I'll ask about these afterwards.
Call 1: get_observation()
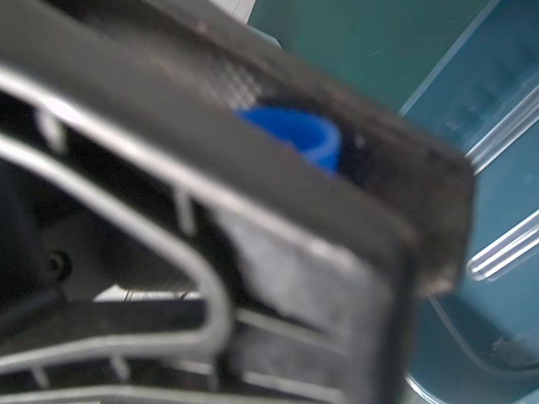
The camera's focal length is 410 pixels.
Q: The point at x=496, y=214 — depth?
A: 27.5 centimetres
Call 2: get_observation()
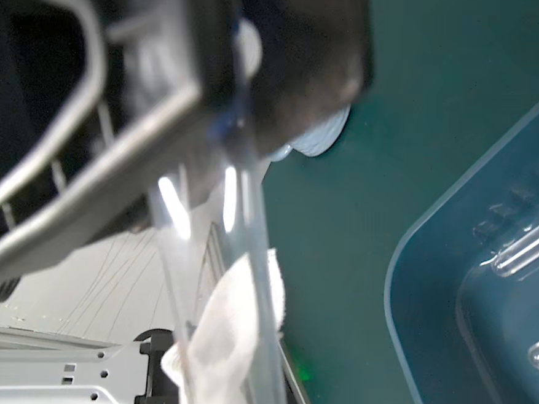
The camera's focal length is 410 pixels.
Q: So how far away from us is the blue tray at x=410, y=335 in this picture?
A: 26.4 centimetres
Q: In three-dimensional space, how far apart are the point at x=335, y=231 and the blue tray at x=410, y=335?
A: 18.9 centimetres
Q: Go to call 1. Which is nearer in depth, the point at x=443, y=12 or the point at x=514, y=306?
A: the point at x=514, y=306
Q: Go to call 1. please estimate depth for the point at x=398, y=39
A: 37.5 centimetres
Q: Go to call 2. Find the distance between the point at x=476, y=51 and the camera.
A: 36.1 centimetres
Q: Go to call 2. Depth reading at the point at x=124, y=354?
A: 36.4 centimetres
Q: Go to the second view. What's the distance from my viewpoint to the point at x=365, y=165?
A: 43.6 centimetres
